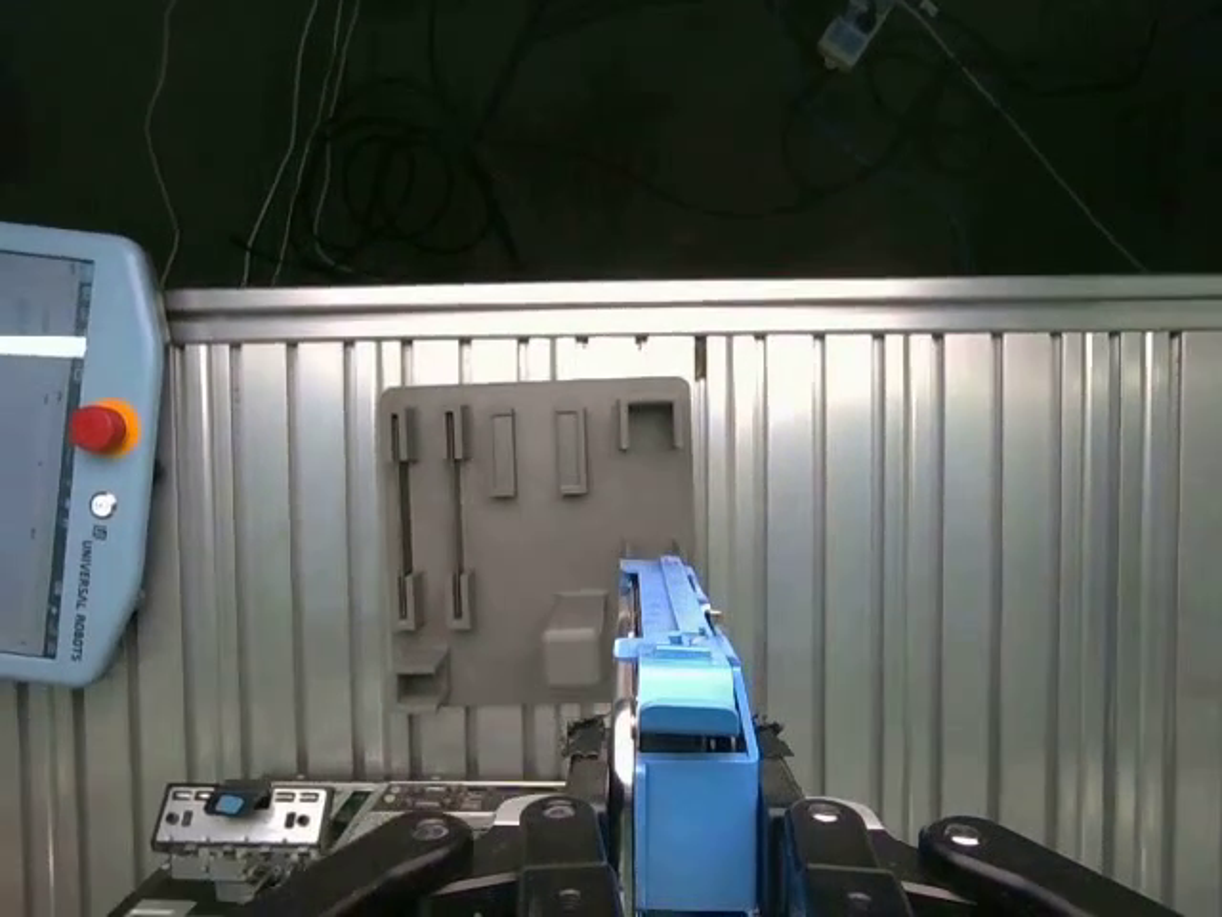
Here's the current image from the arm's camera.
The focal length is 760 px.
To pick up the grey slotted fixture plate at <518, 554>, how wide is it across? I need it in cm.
20.4 cm, roughly.
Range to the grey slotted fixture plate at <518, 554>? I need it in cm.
I'd estimate 50.5 cm.
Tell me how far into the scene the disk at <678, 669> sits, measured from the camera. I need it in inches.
I'd estimate 5.5 in.
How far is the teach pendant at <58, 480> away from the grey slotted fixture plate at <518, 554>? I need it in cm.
About 30.1 cm apart.
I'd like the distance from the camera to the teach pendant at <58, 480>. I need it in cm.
Depth: 48.3 cm.
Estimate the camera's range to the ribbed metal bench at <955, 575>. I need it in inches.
Its depth is about 19.9 in.
